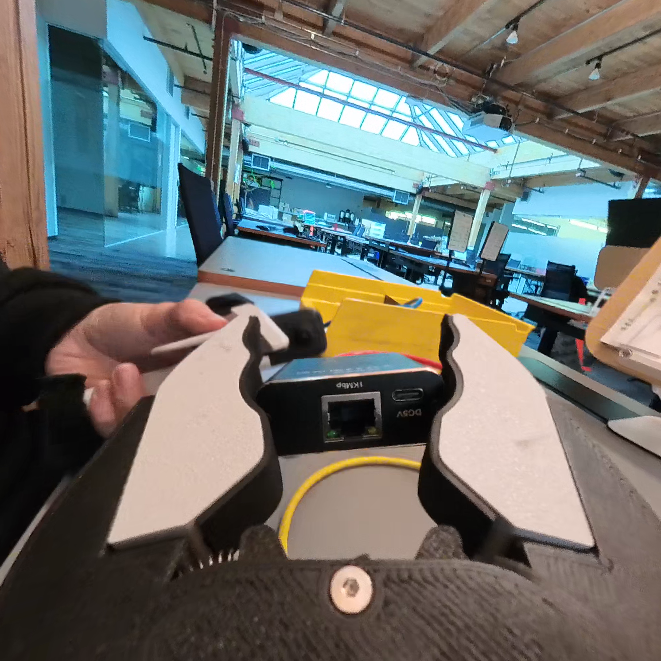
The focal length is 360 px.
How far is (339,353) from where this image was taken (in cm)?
43.6

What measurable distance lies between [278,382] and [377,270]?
1673mm

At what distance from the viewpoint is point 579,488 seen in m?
0.06

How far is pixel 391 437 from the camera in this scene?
104mm

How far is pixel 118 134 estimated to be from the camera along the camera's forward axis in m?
5.18

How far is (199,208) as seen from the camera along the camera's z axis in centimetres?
136.6

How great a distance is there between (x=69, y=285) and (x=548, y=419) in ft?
1.04

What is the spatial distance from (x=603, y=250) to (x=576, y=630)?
7.672 ft

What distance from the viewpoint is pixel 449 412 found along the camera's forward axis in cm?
8.2

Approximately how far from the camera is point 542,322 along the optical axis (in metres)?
2.15

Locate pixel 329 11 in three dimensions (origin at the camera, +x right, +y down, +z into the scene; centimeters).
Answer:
(1.0, -388.2, 449.3)

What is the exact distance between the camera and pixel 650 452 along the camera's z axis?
40.2 centimetres

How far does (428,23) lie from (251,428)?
586.6cm

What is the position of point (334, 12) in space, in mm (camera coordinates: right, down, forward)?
(69, -3567, 4136)

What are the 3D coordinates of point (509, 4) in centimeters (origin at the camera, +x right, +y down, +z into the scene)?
(190.1, -342.0, 375.1)

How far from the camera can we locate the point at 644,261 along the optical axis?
1.503 feet
